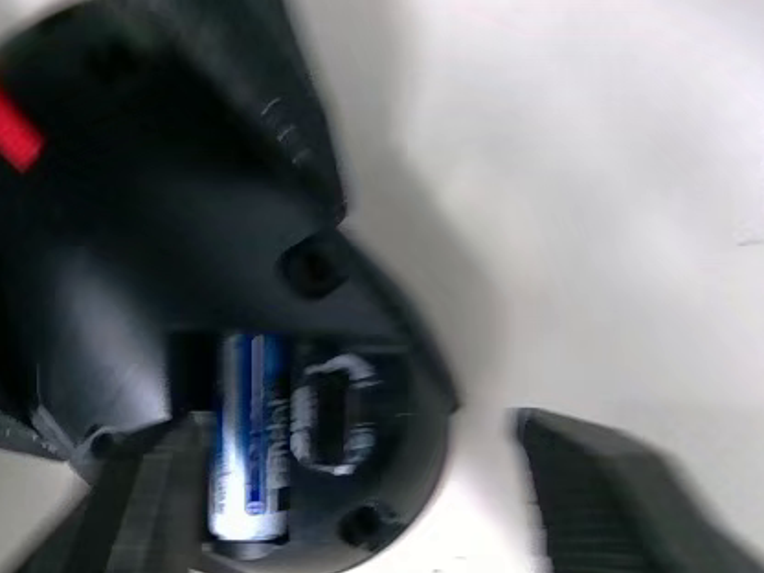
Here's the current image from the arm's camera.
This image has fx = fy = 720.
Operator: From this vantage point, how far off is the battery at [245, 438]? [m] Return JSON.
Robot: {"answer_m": 0.112}
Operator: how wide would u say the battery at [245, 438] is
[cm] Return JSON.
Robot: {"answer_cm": 1.2}
